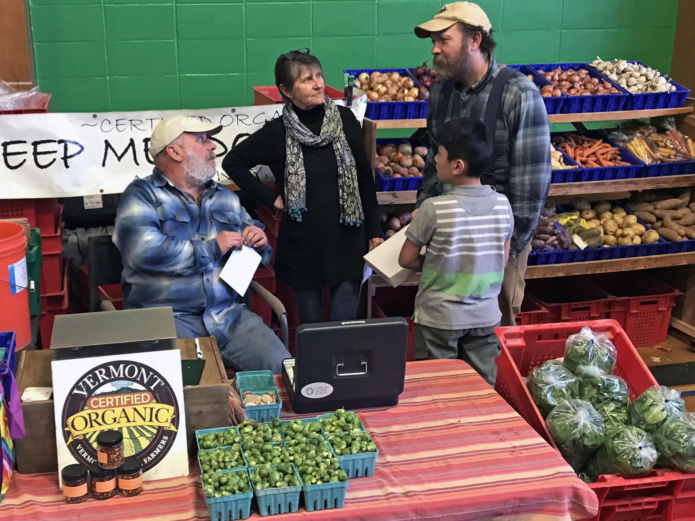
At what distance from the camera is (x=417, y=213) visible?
10.4 ft

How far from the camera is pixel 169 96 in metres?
5.45

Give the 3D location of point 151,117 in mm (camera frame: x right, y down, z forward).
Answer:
(-1083, -788, 4393)

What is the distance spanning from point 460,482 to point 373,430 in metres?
0.33

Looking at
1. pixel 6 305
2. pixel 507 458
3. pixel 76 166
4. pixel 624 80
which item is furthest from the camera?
pixel 624 80

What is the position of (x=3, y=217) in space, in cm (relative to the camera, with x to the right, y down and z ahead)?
(-187, -23, 426)

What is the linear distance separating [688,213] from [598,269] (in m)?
0.76

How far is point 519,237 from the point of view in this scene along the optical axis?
11.9ft

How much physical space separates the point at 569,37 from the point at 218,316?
3.92m

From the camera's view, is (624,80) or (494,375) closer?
(494,375)

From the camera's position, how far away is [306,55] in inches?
151

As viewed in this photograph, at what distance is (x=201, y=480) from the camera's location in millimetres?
2111

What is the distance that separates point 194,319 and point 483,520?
1.68 meters

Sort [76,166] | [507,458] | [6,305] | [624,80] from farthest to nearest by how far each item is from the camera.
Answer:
1. [624,80]
2. [76,166]
3. [6,305]
4. [507,458]

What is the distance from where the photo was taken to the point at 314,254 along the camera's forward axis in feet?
12.9

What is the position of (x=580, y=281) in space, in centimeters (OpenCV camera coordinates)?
(154, 14, 555)

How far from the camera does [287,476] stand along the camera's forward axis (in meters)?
2.08

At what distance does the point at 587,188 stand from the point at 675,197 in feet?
2.83

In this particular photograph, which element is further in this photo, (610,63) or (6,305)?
(610,63)

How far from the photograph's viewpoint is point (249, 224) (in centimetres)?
363

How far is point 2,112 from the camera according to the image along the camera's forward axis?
4.13 m

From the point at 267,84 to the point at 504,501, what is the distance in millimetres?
3995

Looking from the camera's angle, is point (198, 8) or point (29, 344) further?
point (198, 8)
